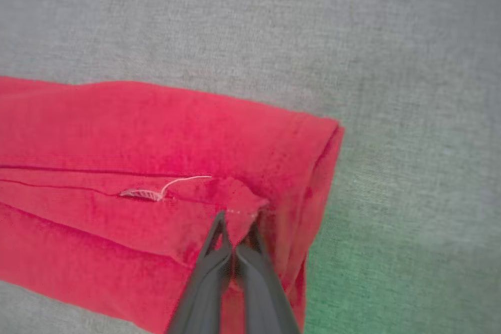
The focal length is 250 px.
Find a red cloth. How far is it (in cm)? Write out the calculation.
Pixel: (31, 150)
Endpoints: (92, 310), (128, 82)
Apparent size = sqrt((128 - 92)^2 + (310 - 82)^2) = 231 px
Real size: about 12.8 cm
Depth = focal length * real size / apparent size = 250 * 12.8 / 231 = 13.9 cm
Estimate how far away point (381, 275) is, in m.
0.116
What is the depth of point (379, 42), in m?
0.120
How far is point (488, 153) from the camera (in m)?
0.106
